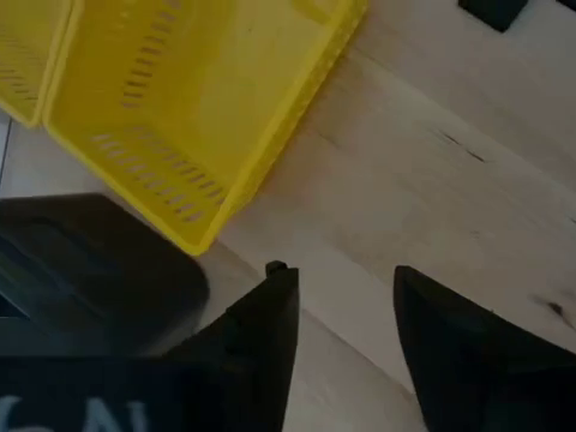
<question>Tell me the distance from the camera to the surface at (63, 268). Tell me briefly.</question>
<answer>Estimated at 207 millimetres.</answer>
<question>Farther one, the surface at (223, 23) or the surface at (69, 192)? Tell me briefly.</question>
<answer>The surface at (69, 192), I'd say.</answer>
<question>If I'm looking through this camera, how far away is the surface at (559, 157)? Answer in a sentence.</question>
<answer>That's 172 millimetres.</answer>
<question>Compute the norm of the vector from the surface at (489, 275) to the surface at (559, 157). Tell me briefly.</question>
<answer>Straight line: 67 millimetres.</answer>
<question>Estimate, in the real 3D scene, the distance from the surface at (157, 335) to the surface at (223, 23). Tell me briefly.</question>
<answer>Best guess: 175 millimetres.</answer>
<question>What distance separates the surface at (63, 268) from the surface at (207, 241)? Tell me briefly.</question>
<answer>Around 78 millimetres, point to point.</answer>
